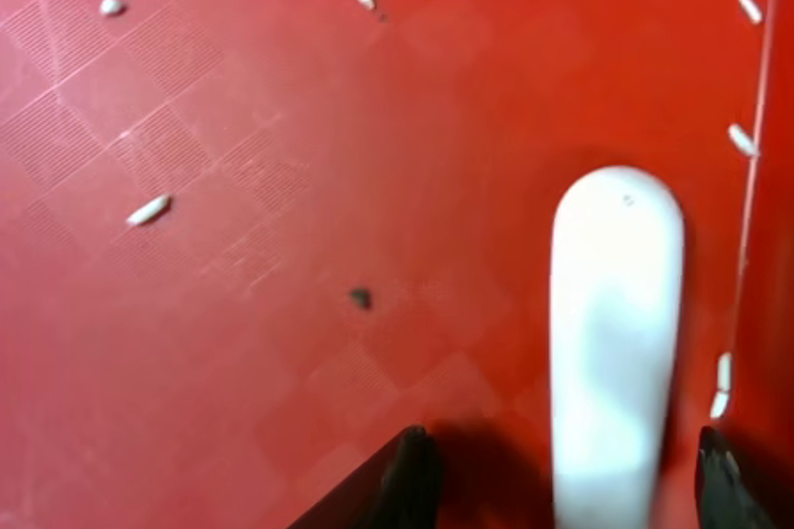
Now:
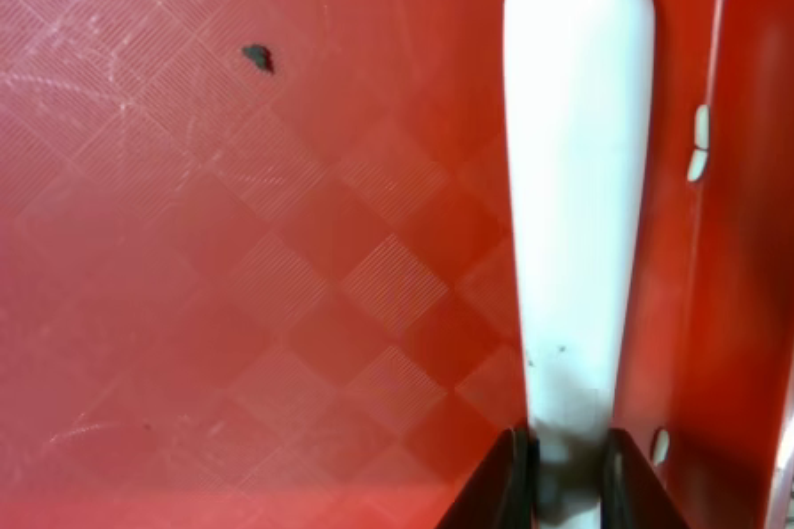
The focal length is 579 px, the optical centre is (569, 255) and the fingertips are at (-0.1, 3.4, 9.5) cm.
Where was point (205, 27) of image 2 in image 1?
[326, 272]
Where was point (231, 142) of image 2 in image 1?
[327, 366]
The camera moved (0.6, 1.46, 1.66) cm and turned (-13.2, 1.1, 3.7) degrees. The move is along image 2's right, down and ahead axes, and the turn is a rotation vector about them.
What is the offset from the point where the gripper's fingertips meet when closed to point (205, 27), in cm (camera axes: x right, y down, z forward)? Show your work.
In image 1: (326, 272)
Lens distortion: small
Without the rotation = (326, 272) rotated by (13.2, -1.1, -3.7) degrees = (306, 153)
Disparity in y = 153 - 27 = 126 px
Pixels from centre = 153 - 255 = -102 px
Depth = (focal length × move down - pixels from centre × move ahead) / disparity = (579 × 1.46 - (-102) × 1.66) / 126 = (845.34 - (-169.32)) / 126 = 1014.66 / 126 = 8.1 cm
Right of the camera = (x - centre x) × depth / focal length = (205 - 569) × 8.1 / 579 = -5.1 cm
Down from the camera = (y - centre y) × depth / focal length = (27 - 255) × 8.1 / 579 = -3.2 cm
Offset = (right, down, depth) - fingertips = (-5.1, -3.2, 8.1) - (-0.1, 3.4, 9.5) = (-5.0, -6.6, -1.4) cm
Would the fingertips close on that exact spot? no
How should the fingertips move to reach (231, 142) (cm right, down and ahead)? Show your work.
In image 1: (327, 366)
Lens distortion: small
Without the rotation = (327, 366) rotated by (13.2, -1.1, -3.7) degrees = (322, 247)
Disparity in y = 247 - 142 = 105 px
Pixels from centre = 247 - 255 = -8 px
Depth = (focal length × move down - pixels from centre × move ahead) / disparity = (579 × 1.46 - (-8) × 1.66) / 105 = (845.34 - (-13.28)) / 105 = 858.62 / 105 = 8.2 cm
Right of the camera = (x - centre x) × depth / focal length = (231 - 569) × 8.2 / 579 = -4.8 cm
Down from the camera = (y - centre y) × depth / focal length = (142 - 255) × 8.2 / 579 = -1.6 cm
Offset = (right, down, depth) - fingertips = (-4.8, -1.6, 8.2) - (-0.1, 3.4, 9.5) = (-4.7, -5.0, -1.3) cm
Would the fingertips close on that exact spot? no
